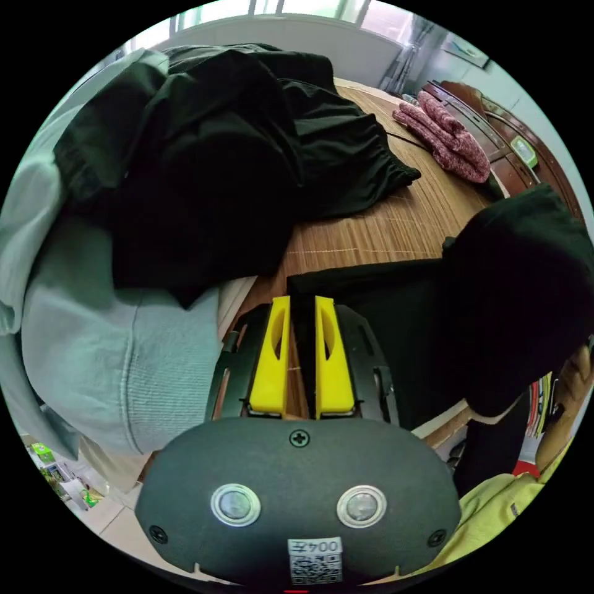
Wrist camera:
Operator: For the log: distance between the point at (168, 388) and the point at (339, 231)? Report lengths in centimetres.
Robot: 27.2 cm
Operator: So how far is the point at (171, 291) from the point at (199, 401)? Report lengths in centimetres.
Robot: 9.5 cm
Operator: I need the actual distance from the point at (213, 229) to the point at (163, 383), not the on-screen one. Report lengths in centimetres.
Robot: 13.6 cm
Operator: Which lies at a shorter distance from the camera: the point at (168, 388) or the point at (339, 231)?
Robot: the point at (168, 388)
Operator: If you measured from the camera, would the point at (199, 401) or the point at (171, 291) be closer?
Robot: the point at (199, 401)
Operator: Judge whether the point at (213, 229) lies more than 35 cm away from the camera. Write 1 for yes and 0 for no.
Robot: 0
Operator: How far away from the viewer does the point at (305, 374) sit? Report lengths in centimetres.
Robot: 19.0 cm
